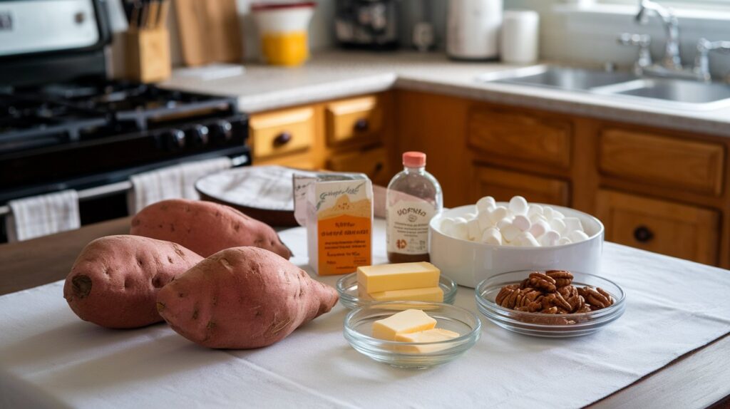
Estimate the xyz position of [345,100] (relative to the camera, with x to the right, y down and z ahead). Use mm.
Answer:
(-67, -357, 3092)

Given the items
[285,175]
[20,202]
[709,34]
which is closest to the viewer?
[285,175]

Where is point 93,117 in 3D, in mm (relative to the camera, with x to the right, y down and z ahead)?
(-739, -235, 2459)

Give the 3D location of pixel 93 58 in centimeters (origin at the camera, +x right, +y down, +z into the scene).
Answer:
(-90, -49, 301)

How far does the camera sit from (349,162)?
10.3ft

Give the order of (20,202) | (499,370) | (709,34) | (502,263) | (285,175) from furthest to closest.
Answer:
(709,34), (20,202), (285,175), (502,263), (499,370)

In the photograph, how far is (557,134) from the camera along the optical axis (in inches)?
108

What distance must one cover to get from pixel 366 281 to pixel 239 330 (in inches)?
8.3

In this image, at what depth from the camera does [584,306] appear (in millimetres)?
1123

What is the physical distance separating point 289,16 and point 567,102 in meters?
1.26

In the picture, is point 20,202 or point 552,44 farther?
point 552,44

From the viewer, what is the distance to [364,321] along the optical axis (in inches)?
44.7

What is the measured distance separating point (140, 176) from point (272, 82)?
760 millimetres

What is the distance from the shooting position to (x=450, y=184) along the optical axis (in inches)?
124

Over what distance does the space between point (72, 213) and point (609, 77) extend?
191cm

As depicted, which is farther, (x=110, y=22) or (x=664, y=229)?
(x=110, y=22)

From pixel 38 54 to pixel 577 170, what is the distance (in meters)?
1.72

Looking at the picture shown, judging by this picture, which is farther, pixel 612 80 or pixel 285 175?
pixel 612 80

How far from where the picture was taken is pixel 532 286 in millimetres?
1148

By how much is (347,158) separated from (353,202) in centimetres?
180

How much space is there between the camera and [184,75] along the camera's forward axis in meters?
3.20

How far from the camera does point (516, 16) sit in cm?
340

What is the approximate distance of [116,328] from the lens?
45.3 inches
